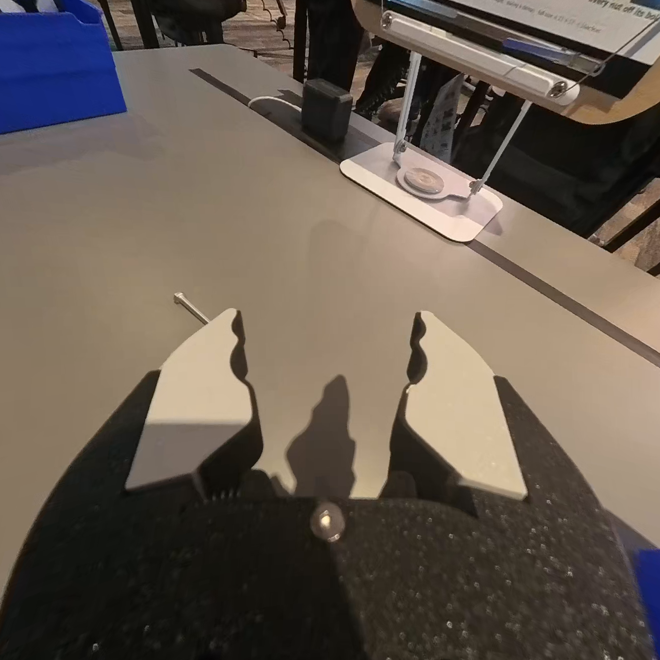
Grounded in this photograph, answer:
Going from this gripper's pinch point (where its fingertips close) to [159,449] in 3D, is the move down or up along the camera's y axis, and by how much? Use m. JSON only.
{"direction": "down", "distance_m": 0.037}

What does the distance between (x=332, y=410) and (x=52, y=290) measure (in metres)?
0.261

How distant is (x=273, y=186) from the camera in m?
0.371

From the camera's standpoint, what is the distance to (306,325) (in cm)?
26.0

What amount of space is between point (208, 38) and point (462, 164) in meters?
2.273

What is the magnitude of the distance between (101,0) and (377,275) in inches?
82.66

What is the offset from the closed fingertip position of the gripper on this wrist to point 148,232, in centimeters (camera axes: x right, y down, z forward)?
(-19.1, -9.3, 14.8)

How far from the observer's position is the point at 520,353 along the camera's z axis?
0.924 ft

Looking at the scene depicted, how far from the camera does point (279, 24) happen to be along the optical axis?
3.436 m

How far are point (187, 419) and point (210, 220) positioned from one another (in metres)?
0.304

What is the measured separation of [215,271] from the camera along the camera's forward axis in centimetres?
27.8

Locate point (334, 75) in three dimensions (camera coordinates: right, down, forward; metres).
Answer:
(0.020, -1.183, 1.289)

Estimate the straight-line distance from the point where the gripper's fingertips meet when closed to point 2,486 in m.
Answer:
0.221

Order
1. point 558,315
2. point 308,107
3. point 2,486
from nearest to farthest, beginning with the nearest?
point 2,486
point 558,315
point 308,107

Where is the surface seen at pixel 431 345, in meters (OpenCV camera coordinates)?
(0.037, 0.006, 0.100)

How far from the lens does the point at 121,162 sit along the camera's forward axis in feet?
1.140

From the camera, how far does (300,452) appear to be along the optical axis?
20.0cm

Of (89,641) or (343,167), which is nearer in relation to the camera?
(89,641)

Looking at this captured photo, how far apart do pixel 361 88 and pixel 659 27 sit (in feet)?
11.069

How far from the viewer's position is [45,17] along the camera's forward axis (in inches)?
11.86

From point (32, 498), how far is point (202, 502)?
7.49 inches

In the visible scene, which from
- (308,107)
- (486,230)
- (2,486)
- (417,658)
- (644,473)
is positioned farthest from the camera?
(308,107)

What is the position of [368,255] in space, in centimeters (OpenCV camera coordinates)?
(4.5, -8.7, 32.6)

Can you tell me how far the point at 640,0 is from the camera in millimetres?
211

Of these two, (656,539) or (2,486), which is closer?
(2,486)

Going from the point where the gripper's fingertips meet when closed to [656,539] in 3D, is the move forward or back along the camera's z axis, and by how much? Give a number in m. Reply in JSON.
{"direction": "forward", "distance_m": 0.061}

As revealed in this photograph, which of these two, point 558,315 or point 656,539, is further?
point 558,315
